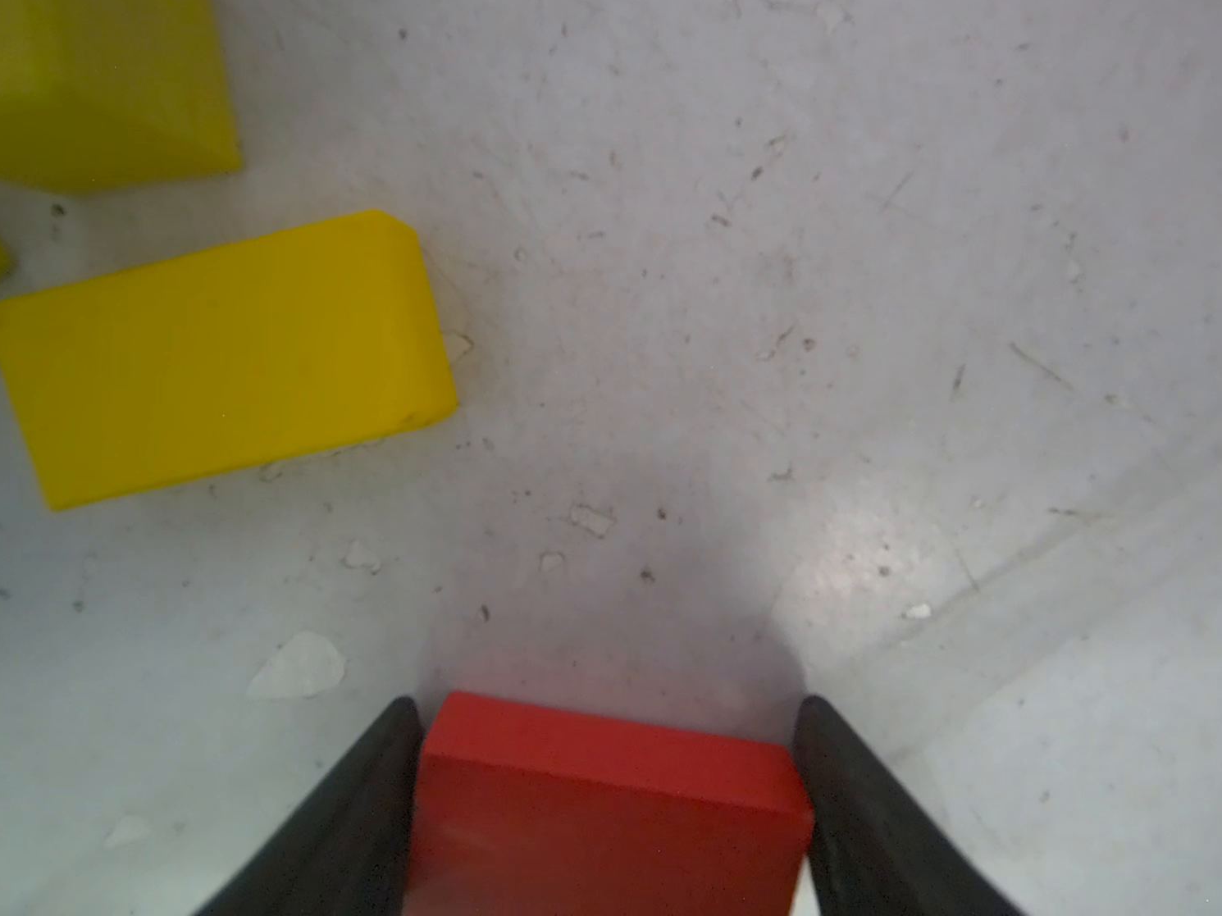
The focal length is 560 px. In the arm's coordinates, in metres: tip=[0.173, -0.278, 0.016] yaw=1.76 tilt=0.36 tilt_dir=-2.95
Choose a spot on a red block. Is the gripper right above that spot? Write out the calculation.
Red block: pixel (547, 811)
Where the gripper would land: (607, 738)
Error right in the image ~ -0.010 m
Error up in the image ~ -0.002 m
Image right, in the arm's axes = (cos(yaw), sin(yaw)) = (cos(1.76), sin(1.76)) = (-0.188, 0.982)
Image up, in the arm's axes = (-sin(yaw), cos(yaw)) = (-0.982, -0.188)
Move = error right * image right + error up * image up = -0.010 * (-0.188, 0.982) + (-0.002) * (-0.982, -0.188) = (0.004, -0.009) m
New position = tip + move = (0.173, -0.278) + (0.004, -0.009) = (0.177, -0.287) m
Distance to move = sqrt(0.004**2 + (-0.009)**2) = 0.010 m
Lined up (within 0.02 m)? 0.010 < 0.02, so yes
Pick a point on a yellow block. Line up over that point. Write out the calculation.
Yellow block: pixel (246, 353)
Where the gripper would land: (607, 738)
Error right in the image ~ -0.050 m
Error up in the image ~ 0.060 m
Image right, in the arm's axes = (cos(yaw), sin(yaw)) = (cos(1.76), sin(1.76)) = (-0.188, 0.982)
Image up, in the arm's axes = (-sin(yaw), cos(yaw)) = (-0.982, -0.188)
Move = error right * image right + error up * image up = -0.050 * (-0.188, 0.982) + 0.060 * (-0.982, -0.188) = (-0.050, -0.060) m
New position = tip + move = (0.173, -0.278) + (-0.050, -0.060) = (0.123, -0.338) m
Distance to move = sqrt((-0.050)**2 + (-0.060)**2) = 0.078 m
Lined up to begin with (within 0.02 m)? 0.078 >= 0.02, so no
